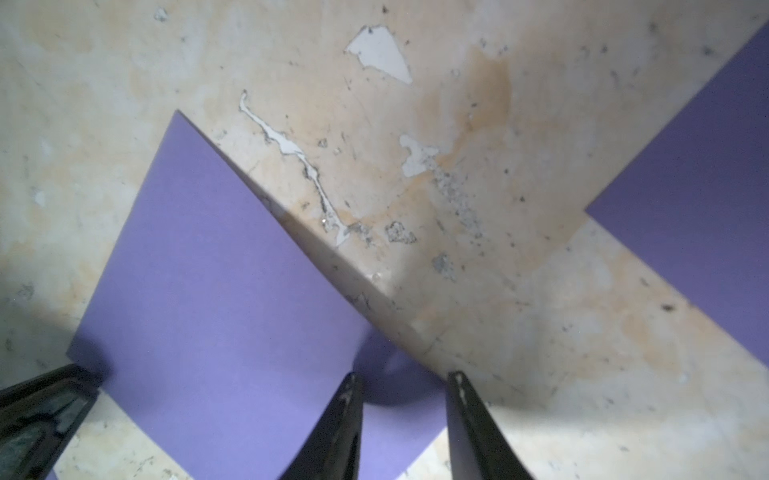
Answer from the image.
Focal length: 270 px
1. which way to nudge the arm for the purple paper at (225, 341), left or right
Pretty sure it's left.
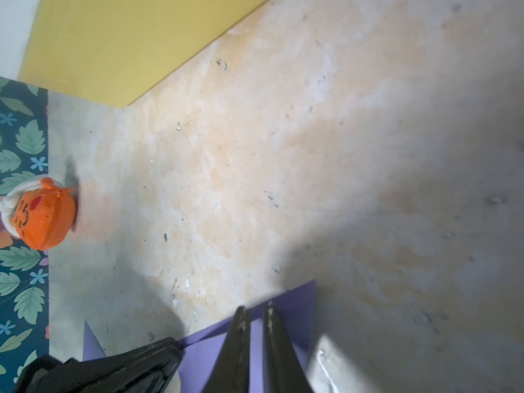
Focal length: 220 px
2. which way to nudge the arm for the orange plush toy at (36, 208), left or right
Pretty sure it's left.
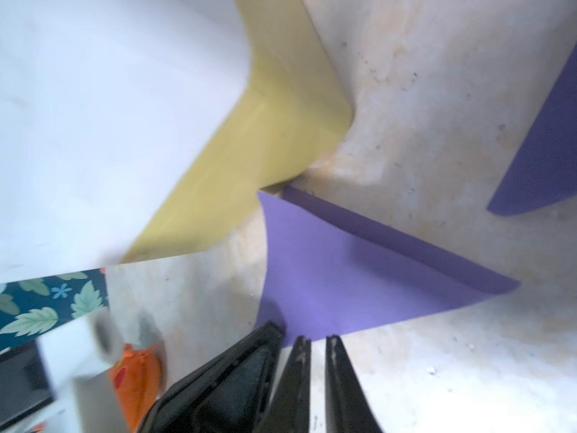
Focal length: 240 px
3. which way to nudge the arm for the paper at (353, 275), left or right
Pretty sure it's right.
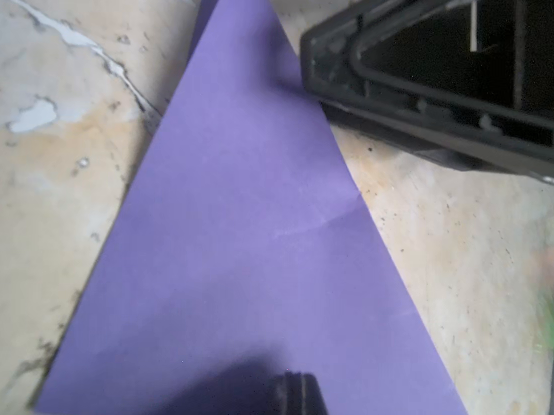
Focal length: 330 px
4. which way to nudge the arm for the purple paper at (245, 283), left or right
Pretty sure it's left.
